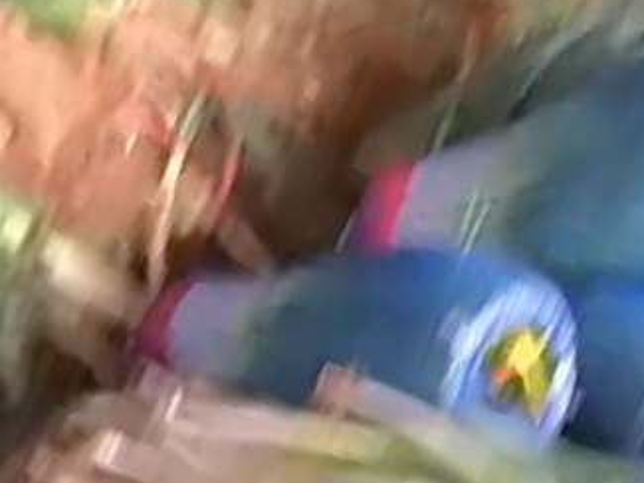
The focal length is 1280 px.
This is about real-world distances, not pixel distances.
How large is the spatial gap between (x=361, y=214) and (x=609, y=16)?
558 mm

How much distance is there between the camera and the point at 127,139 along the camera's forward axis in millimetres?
2247

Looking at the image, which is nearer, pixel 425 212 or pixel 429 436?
pixel 429 436

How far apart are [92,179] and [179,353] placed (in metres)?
0.570

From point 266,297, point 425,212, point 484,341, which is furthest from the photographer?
point 425,212

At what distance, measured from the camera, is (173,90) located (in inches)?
90.97

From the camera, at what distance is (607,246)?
67.55 inches

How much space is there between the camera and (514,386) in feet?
4.861

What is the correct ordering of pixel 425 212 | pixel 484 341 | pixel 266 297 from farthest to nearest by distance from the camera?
1. pixel 425 212
2. pixel 266 297
3. pixel 484 341

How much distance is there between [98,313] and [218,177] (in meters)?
0.373

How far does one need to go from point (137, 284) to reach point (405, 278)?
0.709m

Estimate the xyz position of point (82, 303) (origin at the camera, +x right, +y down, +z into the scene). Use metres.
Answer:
(-0.384, 0.102, 2.076)

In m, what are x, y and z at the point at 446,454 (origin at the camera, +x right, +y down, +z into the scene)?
(0.142, 0.241, 1.433)

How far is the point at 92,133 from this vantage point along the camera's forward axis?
2.233 meters

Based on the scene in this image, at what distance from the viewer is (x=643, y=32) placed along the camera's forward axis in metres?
2.101

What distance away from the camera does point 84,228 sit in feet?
7.203

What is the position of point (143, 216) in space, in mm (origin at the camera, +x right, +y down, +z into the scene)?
(-309, -41, 2257)

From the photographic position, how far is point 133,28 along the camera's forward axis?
2372 mm

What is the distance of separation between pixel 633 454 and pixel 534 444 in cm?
19.1

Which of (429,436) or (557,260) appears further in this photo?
(557,260)

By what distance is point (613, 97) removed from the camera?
172.9 cm

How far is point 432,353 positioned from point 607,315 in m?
0.371
